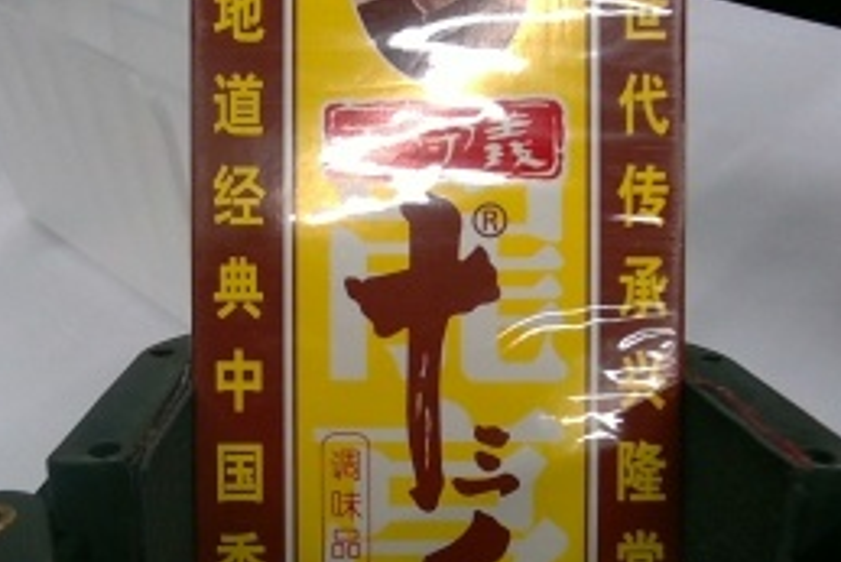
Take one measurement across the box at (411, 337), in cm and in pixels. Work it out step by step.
True span ≈ 5.4 cm
Opposite edges: (196, 337), (680, 337)
Span in pixels = 680 − 196 = 484 px
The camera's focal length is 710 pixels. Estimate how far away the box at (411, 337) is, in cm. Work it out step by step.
Distance from the camera = focal length × true span ÷ span in pixels = 710 × 5.4 ÷ 484 = 7.9 cm
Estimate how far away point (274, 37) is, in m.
0.078
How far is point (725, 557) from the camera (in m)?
0.072
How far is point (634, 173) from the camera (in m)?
0.077
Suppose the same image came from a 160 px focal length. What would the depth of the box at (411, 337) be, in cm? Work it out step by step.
Distance from the camera = focal length × true span ÷ span in pixels = 160 × 5.4 ÷ 484 = 1.8 cm
